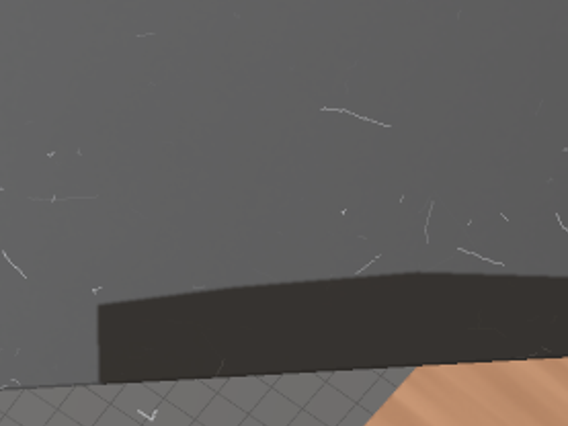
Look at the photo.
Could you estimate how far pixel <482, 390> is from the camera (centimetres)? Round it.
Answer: 25 cm
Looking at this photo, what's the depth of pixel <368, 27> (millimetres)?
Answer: 131 mm
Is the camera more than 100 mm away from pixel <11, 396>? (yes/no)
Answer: yes
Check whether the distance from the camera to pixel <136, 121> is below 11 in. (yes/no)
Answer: yes
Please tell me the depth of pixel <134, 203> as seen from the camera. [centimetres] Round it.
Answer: 14 cm
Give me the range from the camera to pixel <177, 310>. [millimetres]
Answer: 144 mm
